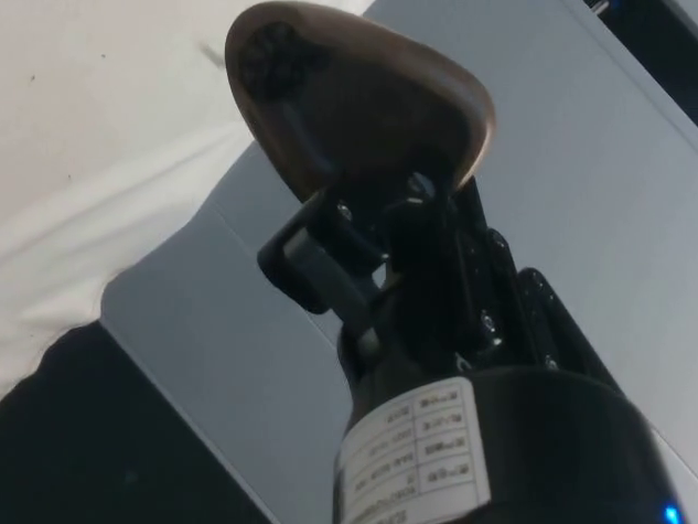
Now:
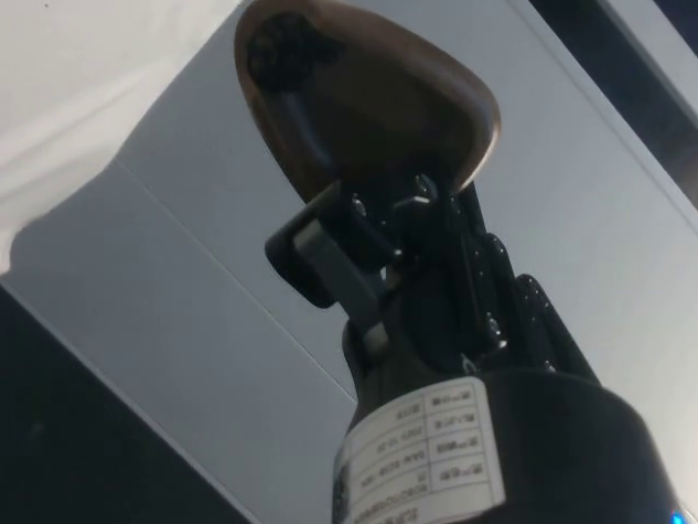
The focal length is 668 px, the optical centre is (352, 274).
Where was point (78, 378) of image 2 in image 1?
[174, 431]
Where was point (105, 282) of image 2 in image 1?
[205, 337]
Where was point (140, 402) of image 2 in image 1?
[230, 459]
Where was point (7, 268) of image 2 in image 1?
[98, 316]
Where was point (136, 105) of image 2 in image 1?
[221, 161]
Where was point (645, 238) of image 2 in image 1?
out of view
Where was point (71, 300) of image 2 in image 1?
[173, 353]
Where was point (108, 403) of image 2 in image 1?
[200, 457]
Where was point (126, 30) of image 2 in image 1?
[200, 84]
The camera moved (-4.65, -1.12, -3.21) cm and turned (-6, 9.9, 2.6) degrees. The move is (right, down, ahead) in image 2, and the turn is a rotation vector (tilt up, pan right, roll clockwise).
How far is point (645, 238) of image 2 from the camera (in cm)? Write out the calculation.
Same point in image 1: out of view, so can't triangulate
Depth by eye ~ 134.8 cm
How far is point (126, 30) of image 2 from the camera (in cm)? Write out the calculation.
Same point in image 1: (200, 84)
Lens distortion: small
Without the rotation = (200, 84) rotated by (6, -9.9, -2.6) degrees = (53, 2)
Shift in x = 53 - 126 = -73 px
Pixels from centre = 53 - 352 = -299 px
Depth = (focal length * move right - pixels from centre * move ahead) / shift = (668 * (-4.65) - (-299) * (-3.21)) / (-73) = (-3106.2 - 959.79) / (-73) = -4065.99 / (-73) = 55.7 cm
